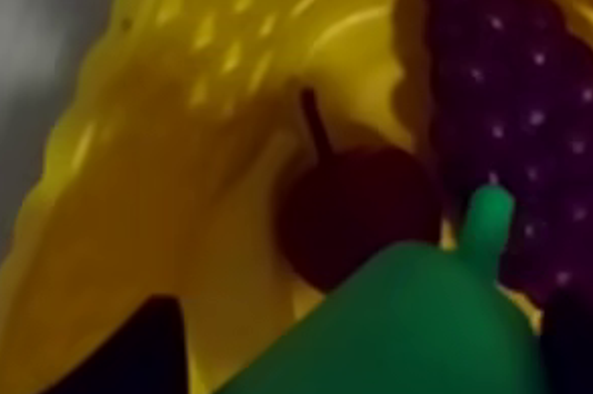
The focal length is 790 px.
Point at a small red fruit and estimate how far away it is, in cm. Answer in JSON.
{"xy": [357, 217], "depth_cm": 24.0}
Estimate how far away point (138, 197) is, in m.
0.212
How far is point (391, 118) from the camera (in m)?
0.256
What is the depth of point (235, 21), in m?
0.222
